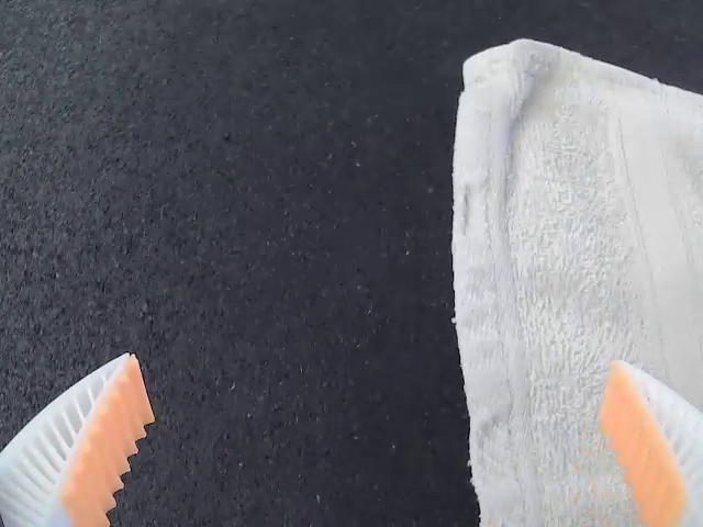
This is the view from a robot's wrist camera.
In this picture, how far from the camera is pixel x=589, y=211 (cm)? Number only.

19.1

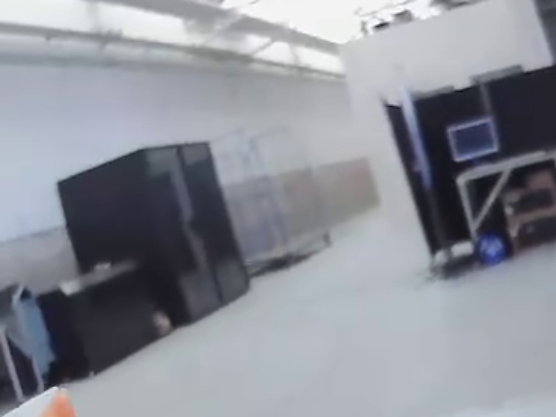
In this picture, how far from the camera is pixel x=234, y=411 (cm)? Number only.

466.5

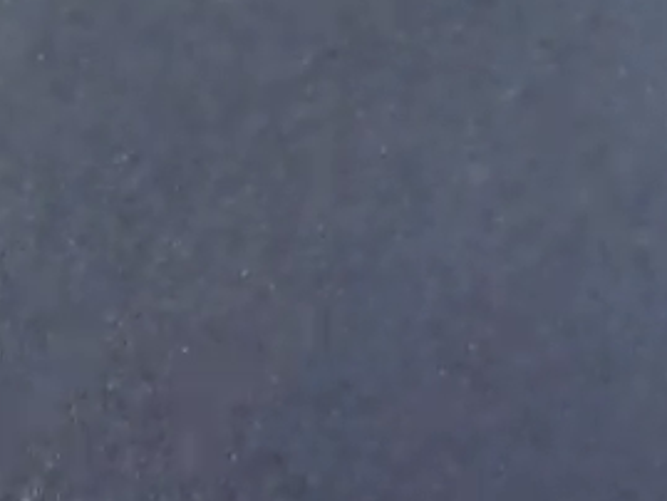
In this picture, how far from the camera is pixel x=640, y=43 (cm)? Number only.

36.6

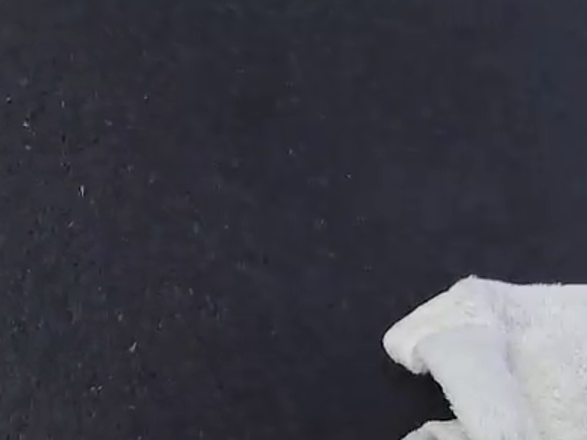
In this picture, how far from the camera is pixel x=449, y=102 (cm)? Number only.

22.5

